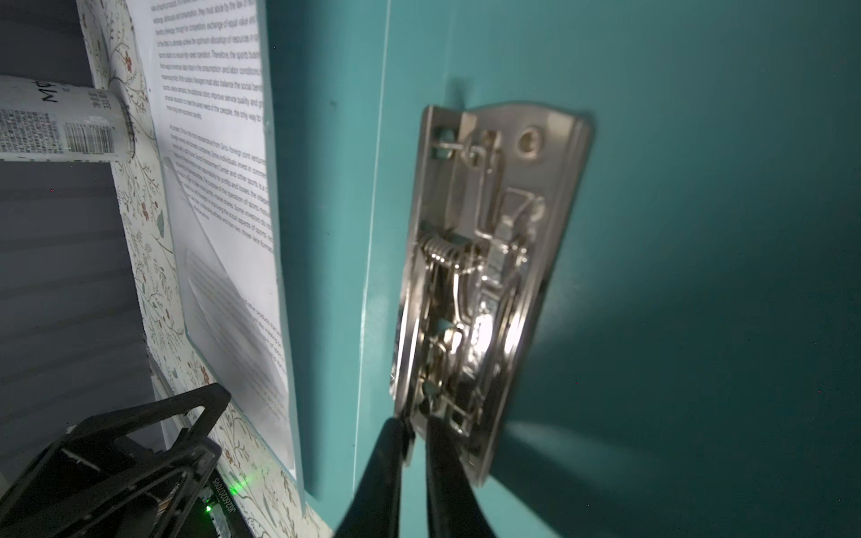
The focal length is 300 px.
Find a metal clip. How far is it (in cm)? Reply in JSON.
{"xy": [500, 161], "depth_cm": 6.7}
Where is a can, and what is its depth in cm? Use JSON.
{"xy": [61, 122], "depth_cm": 23.2}
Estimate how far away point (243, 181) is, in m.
0.150
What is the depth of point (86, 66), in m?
0.346
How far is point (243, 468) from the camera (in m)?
0.266
